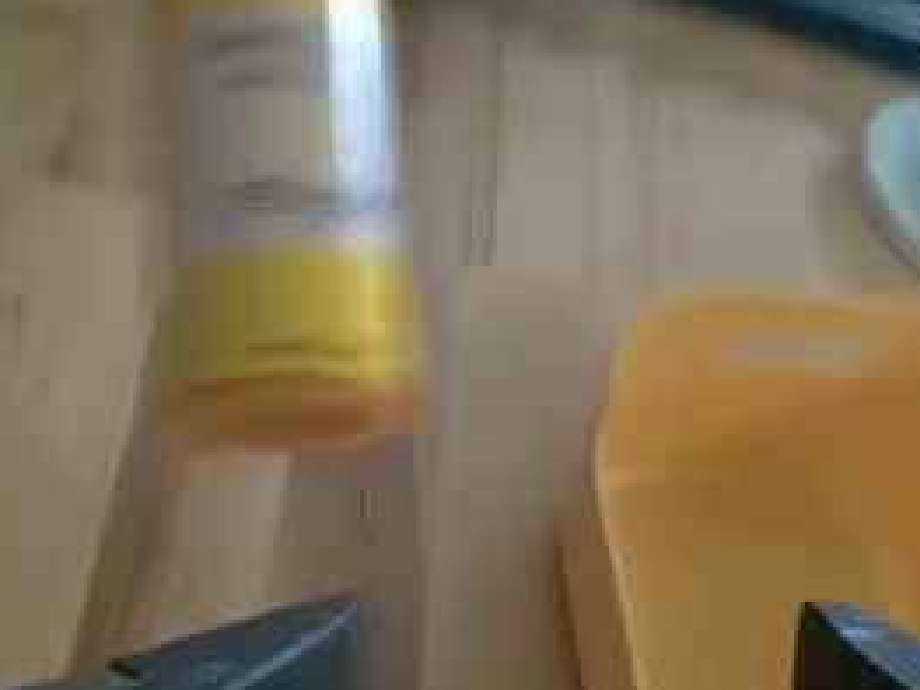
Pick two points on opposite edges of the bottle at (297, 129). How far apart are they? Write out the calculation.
Actual size ~ 3.0 cm
Opposite edges: (180, 138), (393, 122)
Size in pixels = sqrt((393 - 180)**2 + (138 - 122)**2) = 214 px
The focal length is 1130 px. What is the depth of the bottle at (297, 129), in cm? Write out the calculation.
Distance from the camera = focal length * actual size / size in pixels = 1130 * 3.0 / 214 = 15.8 cm
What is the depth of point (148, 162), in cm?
35.7
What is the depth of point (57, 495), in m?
0.29
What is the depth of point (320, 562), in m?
0.31
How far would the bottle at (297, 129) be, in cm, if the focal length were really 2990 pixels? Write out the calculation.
Distance from the camera = focal length * actual size / size in pixels = 2990 * 3.0 / 214 = 41.9 cm
